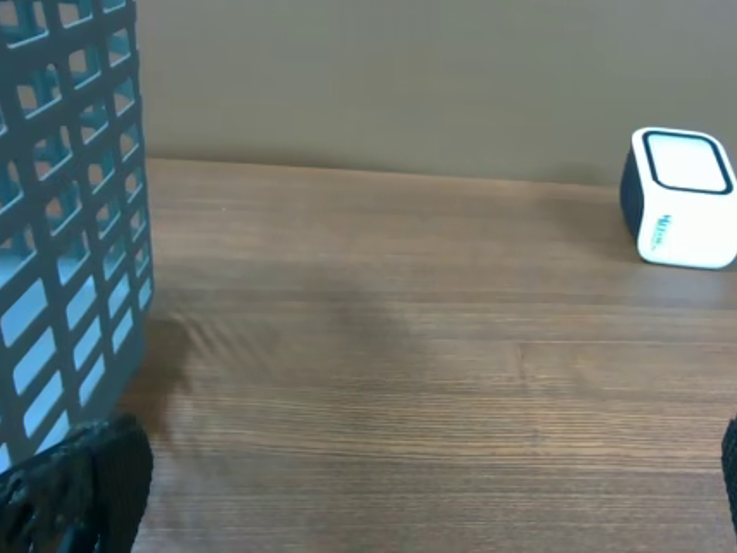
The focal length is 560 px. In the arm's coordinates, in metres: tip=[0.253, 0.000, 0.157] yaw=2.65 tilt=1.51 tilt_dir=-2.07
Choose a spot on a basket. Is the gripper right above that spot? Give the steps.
Basket: at (43, 217)
Going straight down, the gripper lands: below the picture
Gap right in the picture ≈ -0.142 m
Gap up in the picture ≈ 0.113 m
Picture right, in the arm's axes = (cos(yaw), sin(yaw)) = (cos(2.65), sin(2.65)) = (-0.882, 0.472)
Picture up, in the arm's axes = (-sin(yaw), cos(yaw)) = (-0.472, -0.882)
Move = gap right × picture right + gap up × picture up = -0.142 × (-0.882, 0.472) + 0.113 × (-0.472, -0.882) = (0.072, -0.167) m
New position = tip + move = (0.253, 0.000) + (0.072, -0.167) = (0.325, -0.167) m
Distance to move = √(0.072² + (-0.167)²) = 0.182 m
Lined up (within 0.02 m)? 0.182 ≥ 0.02, so no
